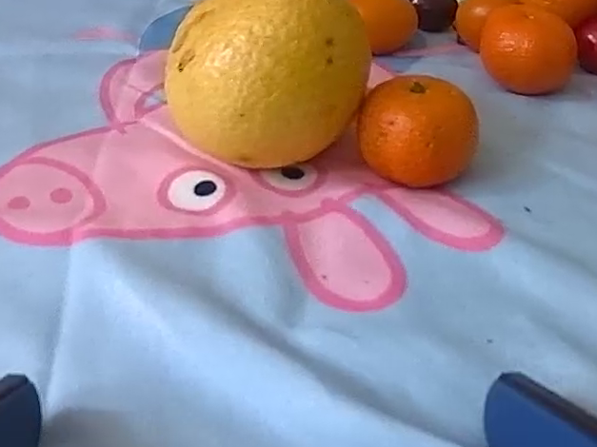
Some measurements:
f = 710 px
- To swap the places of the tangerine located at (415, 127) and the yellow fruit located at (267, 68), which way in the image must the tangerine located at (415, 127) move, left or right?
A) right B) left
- B
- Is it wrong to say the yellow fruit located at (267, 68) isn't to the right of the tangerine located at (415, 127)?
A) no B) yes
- A
